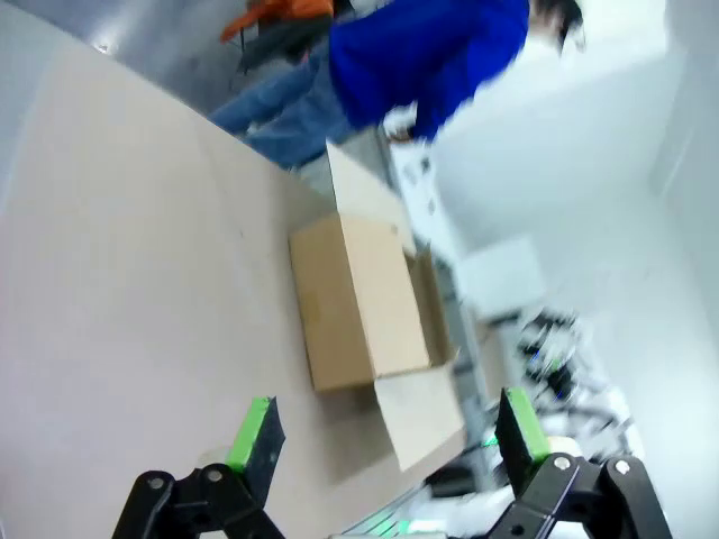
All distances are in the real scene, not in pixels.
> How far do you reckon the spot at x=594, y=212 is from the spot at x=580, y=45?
168.8 cm
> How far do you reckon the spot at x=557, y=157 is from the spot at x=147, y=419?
272.4 cm
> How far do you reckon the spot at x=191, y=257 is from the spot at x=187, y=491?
39.0 cm
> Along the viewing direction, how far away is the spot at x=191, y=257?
44.2 cm
